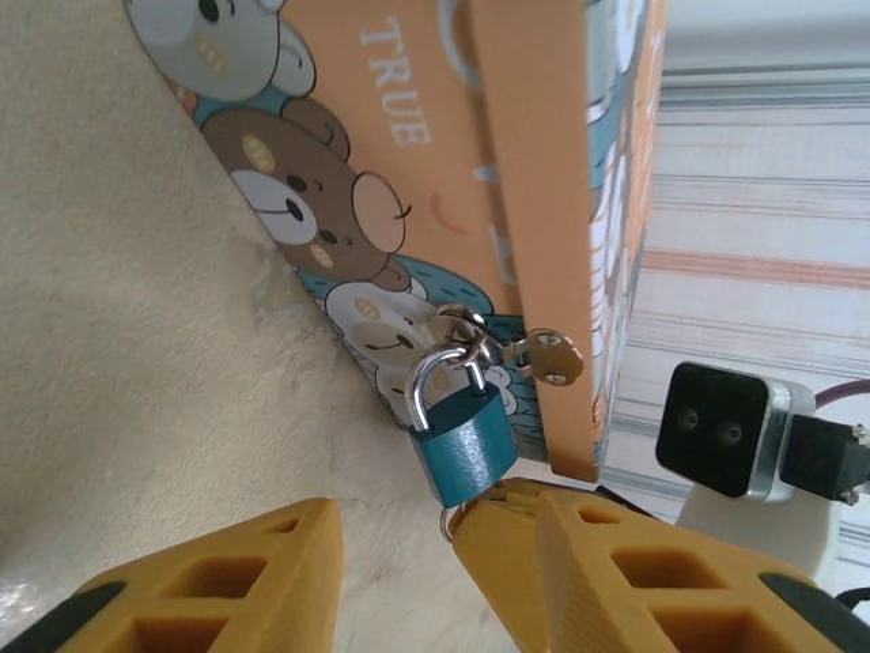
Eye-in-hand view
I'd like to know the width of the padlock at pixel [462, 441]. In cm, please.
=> 2.3 centimetres
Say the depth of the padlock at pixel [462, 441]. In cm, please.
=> 12.5 centimetres
